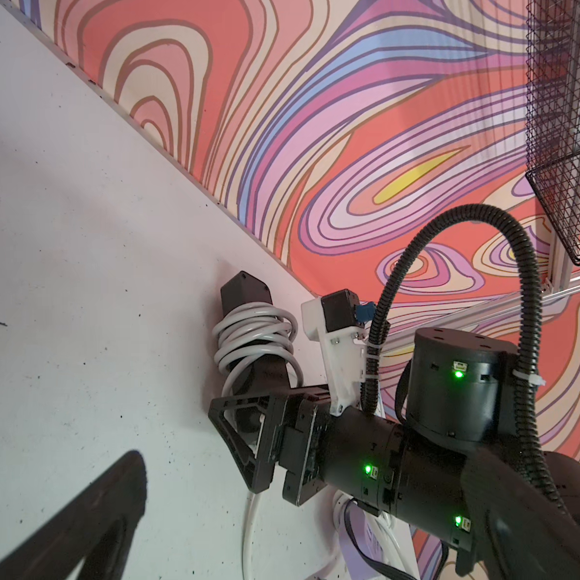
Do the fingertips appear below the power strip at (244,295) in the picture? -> Yes.
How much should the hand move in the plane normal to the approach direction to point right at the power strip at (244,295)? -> Left by 61 mm, then down by 72 mm.
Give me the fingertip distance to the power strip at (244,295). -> Roughly 250 mm.
